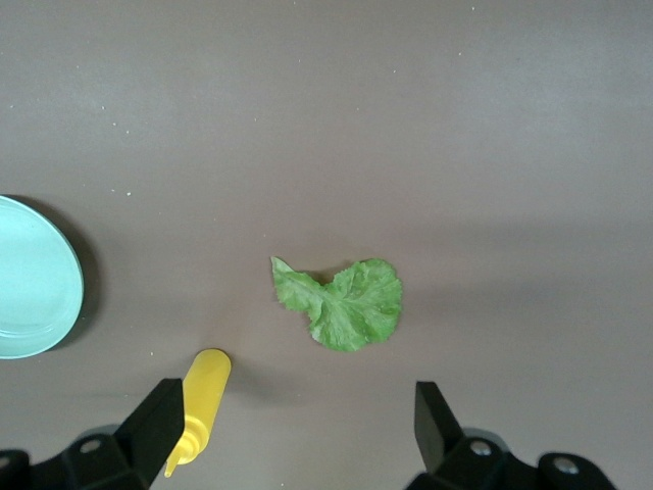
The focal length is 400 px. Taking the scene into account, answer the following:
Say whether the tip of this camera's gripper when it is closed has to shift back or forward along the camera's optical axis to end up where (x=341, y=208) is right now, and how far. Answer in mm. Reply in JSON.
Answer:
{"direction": "forward", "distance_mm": 298}

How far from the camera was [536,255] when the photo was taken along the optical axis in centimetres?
48.1

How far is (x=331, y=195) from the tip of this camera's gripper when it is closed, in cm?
31.7

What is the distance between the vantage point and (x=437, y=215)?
466 mm

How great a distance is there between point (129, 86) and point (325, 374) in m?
0.410

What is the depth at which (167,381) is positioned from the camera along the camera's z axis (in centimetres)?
14.5

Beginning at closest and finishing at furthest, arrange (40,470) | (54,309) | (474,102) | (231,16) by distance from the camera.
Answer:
1. (40,470)
2. (231,16)
3. (474,102)
4. (54,309)

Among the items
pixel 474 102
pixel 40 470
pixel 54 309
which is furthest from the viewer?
pixel 54 309

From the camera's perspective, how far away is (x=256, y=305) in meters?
0.488

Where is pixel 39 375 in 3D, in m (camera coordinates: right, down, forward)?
(-0.374, 0.166, 0.504)

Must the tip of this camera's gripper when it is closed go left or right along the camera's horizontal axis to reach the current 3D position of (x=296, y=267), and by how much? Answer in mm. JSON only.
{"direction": "left", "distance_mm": 29}

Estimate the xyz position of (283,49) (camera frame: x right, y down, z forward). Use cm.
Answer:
(-4.9, -21.0, 41.9)

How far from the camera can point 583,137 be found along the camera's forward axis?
0.449m

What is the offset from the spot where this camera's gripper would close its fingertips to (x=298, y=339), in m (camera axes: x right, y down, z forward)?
(-0.028, 0.058, 0.337)

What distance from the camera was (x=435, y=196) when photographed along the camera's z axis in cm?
46.1

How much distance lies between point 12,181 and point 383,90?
43.1 centimetres

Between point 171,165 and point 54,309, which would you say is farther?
point 54,309

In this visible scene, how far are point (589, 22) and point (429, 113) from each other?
19.3 centimetres

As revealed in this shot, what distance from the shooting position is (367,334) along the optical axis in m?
0.486

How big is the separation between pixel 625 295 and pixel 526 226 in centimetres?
16.6

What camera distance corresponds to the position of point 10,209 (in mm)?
443

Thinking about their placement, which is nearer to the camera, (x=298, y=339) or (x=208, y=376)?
(x=208, y=376)

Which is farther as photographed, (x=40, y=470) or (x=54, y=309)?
(x=54, y=309)

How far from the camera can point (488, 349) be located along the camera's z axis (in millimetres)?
510

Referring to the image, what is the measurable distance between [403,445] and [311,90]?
0.476 m

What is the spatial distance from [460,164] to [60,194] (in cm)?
46.1

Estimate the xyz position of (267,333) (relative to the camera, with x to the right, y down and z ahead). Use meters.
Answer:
(-0.077, 0.109, 0.498)
